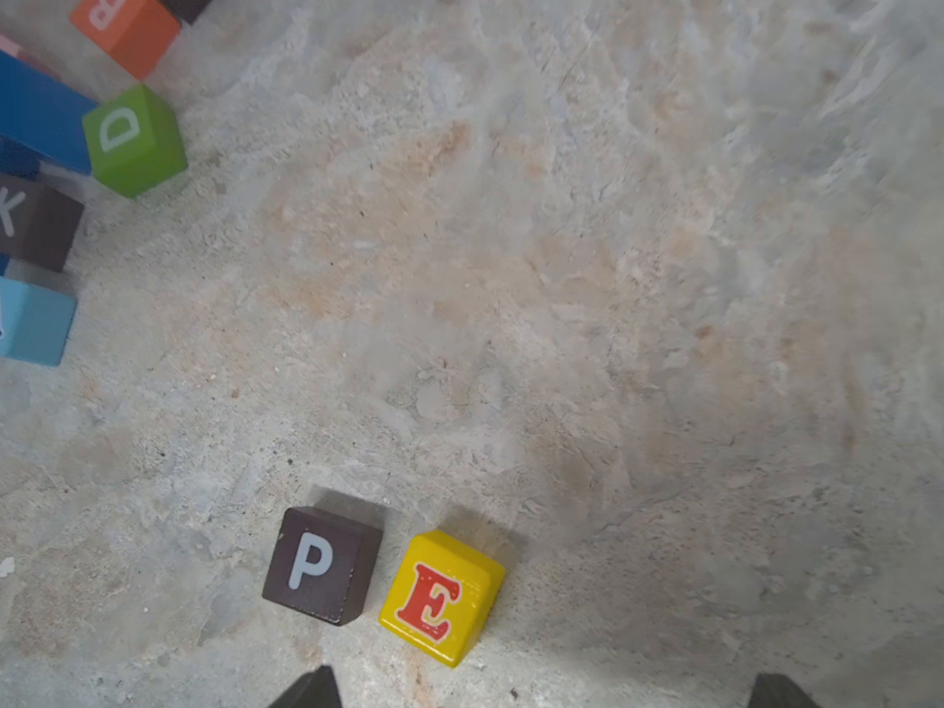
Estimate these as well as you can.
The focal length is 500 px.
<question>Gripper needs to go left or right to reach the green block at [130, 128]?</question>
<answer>Left.</answer>
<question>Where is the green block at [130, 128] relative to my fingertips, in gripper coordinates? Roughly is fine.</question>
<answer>Left by 17 centimeters, up by 9 centimeters, forward by 17 centimeters.</answer>
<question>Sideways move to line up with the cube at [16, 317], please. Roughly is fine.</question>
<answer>Left by 21 centimeters.</answer>
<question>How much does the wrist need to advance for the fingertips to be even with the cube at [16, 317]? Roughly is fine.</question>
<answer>13 centimeters.</answer>
